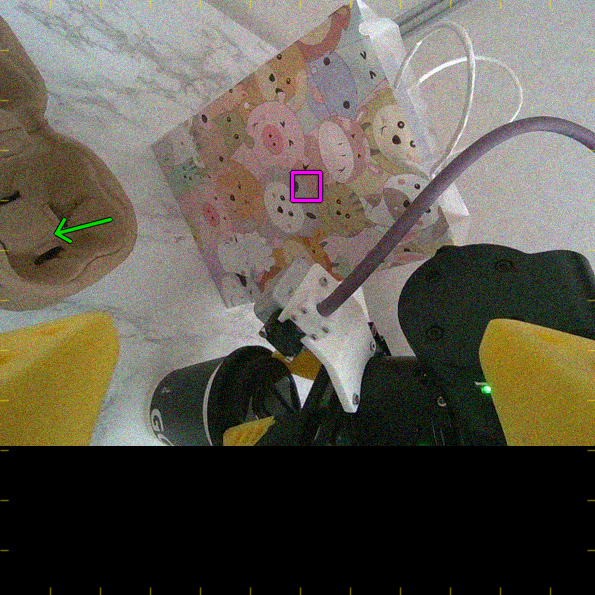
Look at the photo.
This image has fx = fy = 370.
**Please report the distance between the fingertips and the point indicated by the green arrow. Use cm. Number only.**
25.0

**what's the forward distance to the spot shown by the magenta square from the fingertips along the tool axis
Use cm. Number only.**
22.7

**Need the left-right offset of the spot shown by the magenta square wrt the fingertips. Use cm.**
0.5 right

